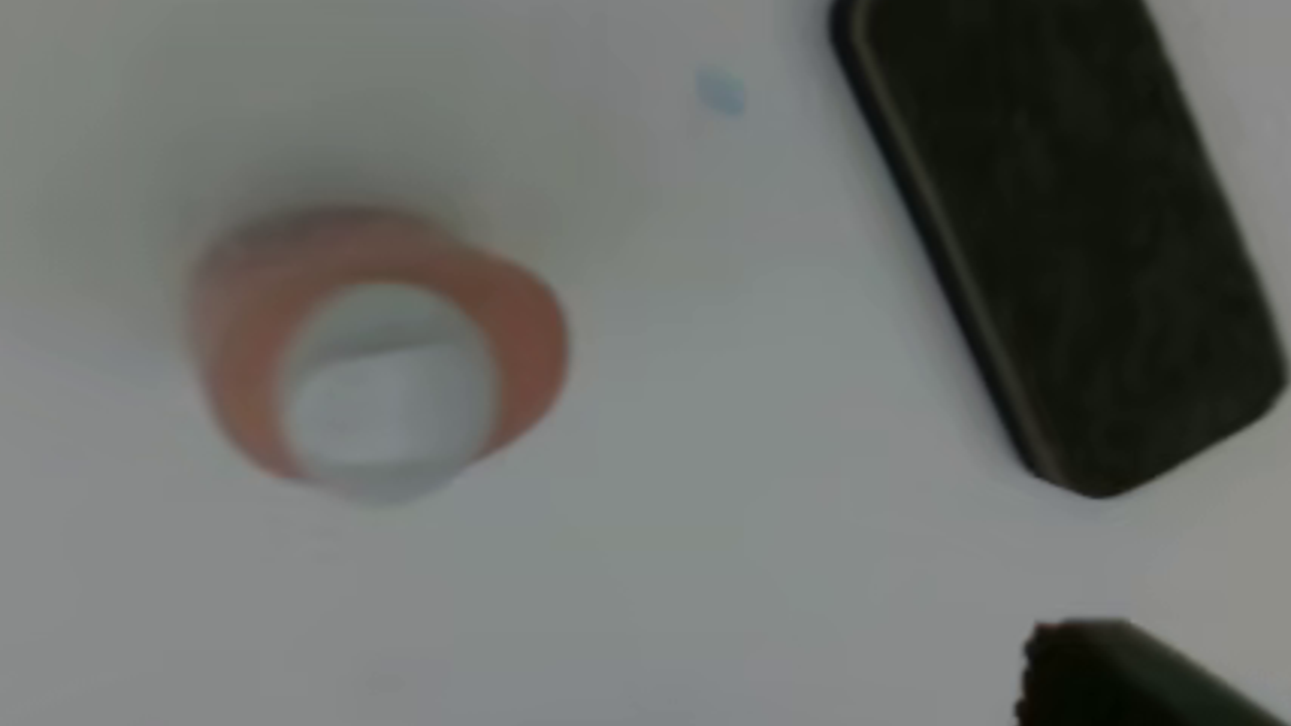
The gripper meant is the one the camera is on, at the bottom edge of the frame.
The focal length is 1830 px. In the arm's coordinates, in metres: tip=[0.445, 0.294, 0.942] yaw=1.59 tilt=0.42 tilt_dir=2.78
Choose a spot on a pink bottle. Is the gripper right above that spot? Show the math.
Pink bottle: at (373, 361)
Where the gripper would land: (194, 392)
Offset right in the image ≈ 0.015 m
Offset up in the image ≈ 0.015 m
Image right, in the arm's axes = (cos(yaw), sin(yaw)) = (cos(1.59), sin(1.59)) = (-0.019, 1.000)
Image up, in the arm's axes = (-sin(yaw), cos(yaw)) = (-1.000, -0.019)
Move = offset right × image right + offset up × image up = 0.015 × (-0.019, 1.000) + 0.015 × (-1.000, -0.019) = (-0.015, 0.015) m
New position = tip + move = (0.445, 0.294) + (-0.015, 0.015) = (0.430, 0.309) m
Distance to move = √((-0.015)² + 0.015²) = 0.021 m
Lined up (within 0.02 m)? 0.021 ≥ 0.02, so no
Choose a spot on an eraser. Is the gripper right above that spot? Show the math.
Eraser: at (1068, 222)
Where the gripper would land: (194, 392)
Offset right in the image ≈ 0.166 m
Offset up in the image ≈ 0.030 m
Image right, in the arm's axes = (cos(yaw), sin(yaw)) = (cos(1.59), sin(1.59)) = (-0.019, 1.000)
Image up, in the arm's axes = (-sin(yaw), cos(yaw)) = (-1.000, -0.019)
Move = offset right × image right + offset up × image up = 0.166 × (-0.019, 1.000) + 0.030 × (-1.000, -0.019) = (-0.033, 0.165) m
New position = tip + move = (0.445, 0.294) + (-0.033, 0.165) = (0.412, 0.459) m
Distance to move = √((-0.033)² + 0.165²) = 0.168 m
Lined up (within 0.02 m)? 0.168 ≥ 0.02, so no
